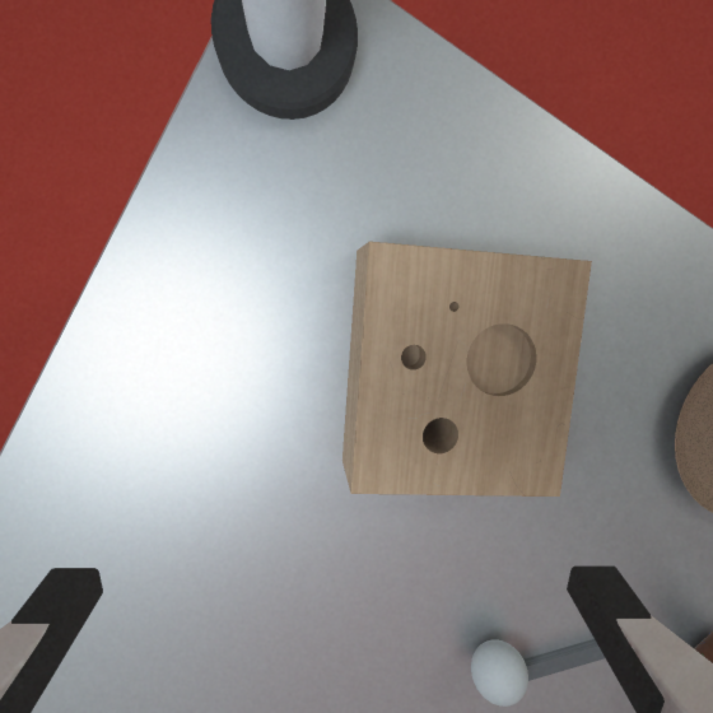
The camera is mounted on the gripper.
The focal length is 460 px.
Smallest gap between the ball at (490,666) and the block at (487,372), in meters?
roughly 0.14 meters
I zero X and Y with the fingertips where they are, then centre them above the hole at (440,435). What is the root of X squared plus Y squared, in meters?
roughly 0.08 meters
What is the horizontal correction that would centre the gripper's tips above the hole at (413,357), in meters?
roughly 0.07 meters
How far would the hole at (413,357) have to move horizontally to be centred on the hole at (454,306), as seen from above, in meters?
roughly 0.04 meters
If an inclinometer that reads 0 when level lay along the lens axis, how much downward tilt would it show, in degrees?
roughly 79°
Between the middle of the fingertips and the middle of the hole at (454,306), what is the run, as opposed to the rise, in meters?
roughly 0.10 meters
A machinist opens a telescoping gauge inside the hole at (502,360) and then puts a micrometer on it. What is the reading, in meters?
roughly 0.05 meters
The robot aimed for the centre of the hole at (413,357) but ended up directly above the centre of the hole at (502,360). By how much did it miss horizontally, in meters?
roughly 0.06 meters
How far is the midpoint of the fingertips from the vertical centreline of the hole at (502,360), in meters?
roughly 0.12 meters
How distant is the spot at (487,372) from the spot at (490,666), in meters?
roughly 0.23 meters
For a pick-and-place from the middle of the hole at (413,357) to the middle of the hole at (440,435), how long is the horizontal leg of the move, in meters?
roughly 0.05 meters
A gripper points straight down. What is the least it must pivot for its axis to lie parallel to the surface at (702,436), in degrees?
roughly 90°
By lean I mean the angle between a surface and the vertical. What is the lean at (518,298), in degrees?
roughly 90°
